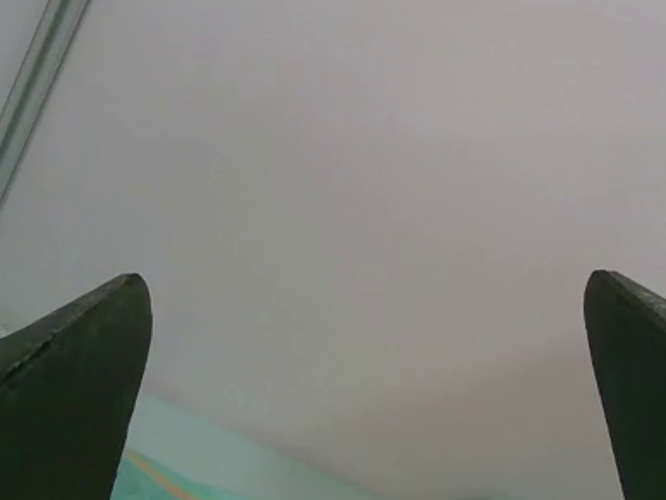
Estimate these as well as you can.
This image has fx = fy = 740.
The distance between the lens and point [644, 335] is 12 cm.
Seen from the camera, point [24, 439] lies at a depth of 10 cm.
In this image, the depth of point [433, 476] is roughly 97 cm.
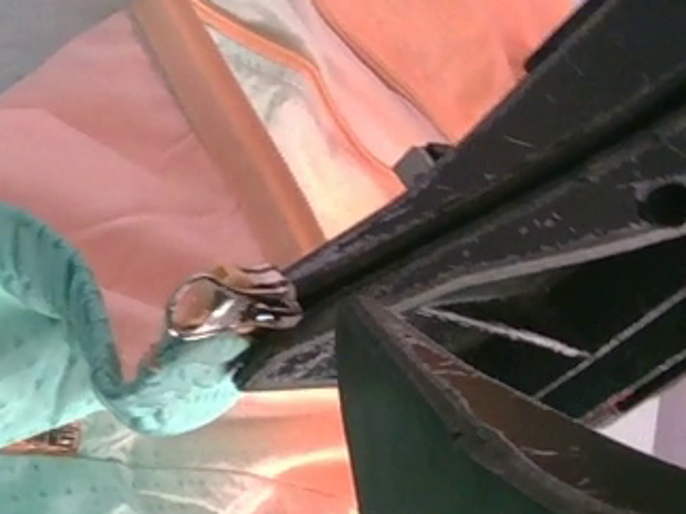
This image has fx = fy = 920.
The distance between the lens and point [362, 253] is 17 cm.
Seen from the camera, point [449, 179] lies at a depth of 18 cm.
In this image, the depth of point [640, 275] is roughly 20 cm.
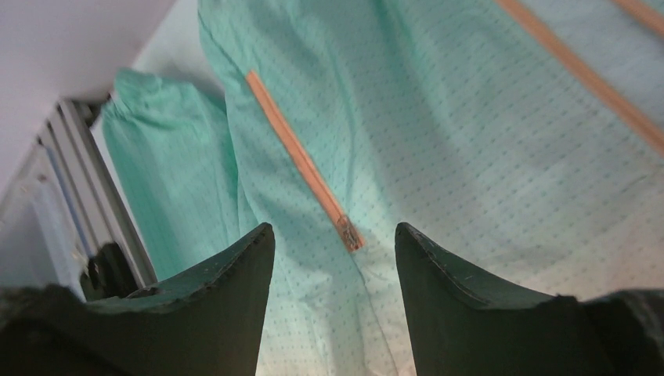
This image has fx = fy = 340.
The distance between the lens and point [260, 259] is 12 cm.
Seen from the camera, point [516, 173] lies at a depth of 18 cm.
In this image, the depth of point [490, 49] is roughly 20 cm.
